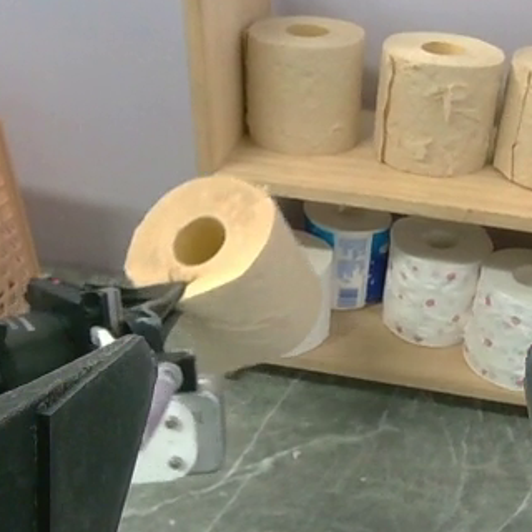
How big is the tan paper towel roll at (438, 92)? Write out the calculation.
Actual size ~ 14.0 cm
Endpoints: (429, 175), (446, 33)
Size in pixels = sqrt((446 - 429)**2 + (175 - 33)**2) = 143 px
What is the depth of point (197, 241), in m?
0.470
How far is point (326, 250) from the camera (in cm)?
71.9
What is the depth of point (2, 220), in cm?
72.9
